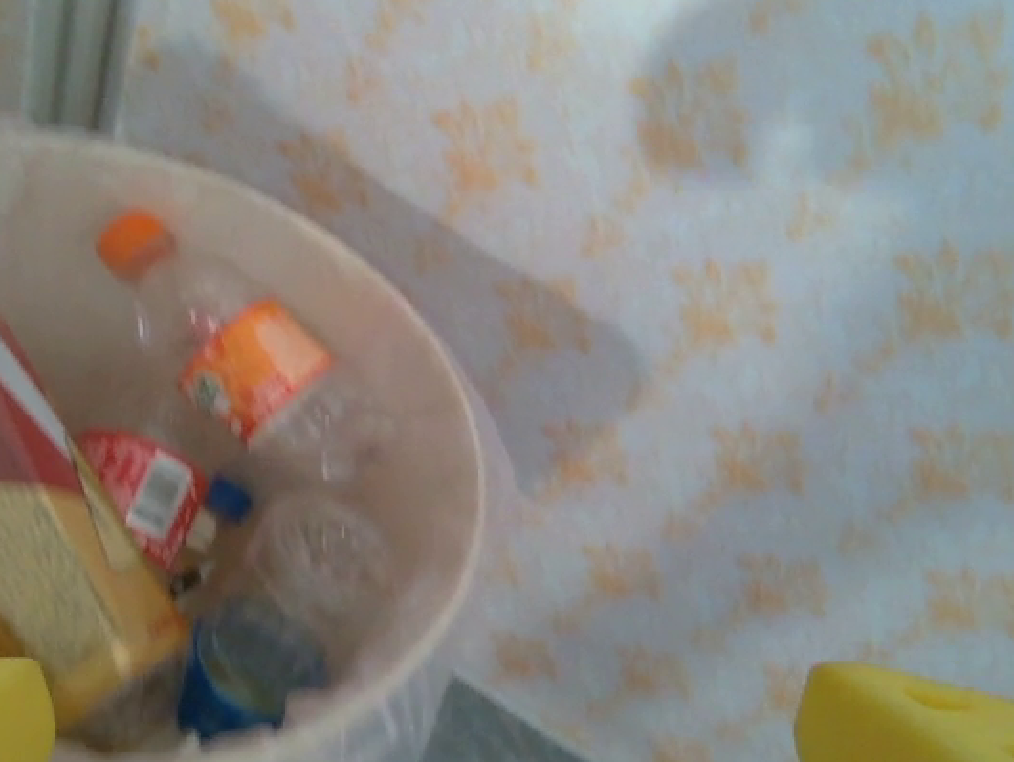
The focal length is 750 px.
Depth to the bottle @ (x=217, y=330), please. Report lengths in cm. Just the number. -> 34.3
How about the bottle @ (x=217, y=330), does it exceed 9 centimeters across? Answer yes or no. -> no
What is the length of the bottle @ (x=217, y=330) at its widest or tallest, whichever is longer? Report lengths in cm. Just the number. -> 15.4
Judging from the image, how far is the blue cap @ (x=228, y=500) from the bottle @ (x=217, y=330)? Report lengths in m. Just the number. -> 0.079
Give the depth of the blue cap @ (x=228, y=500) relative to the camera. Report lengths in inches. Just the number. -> 13.8
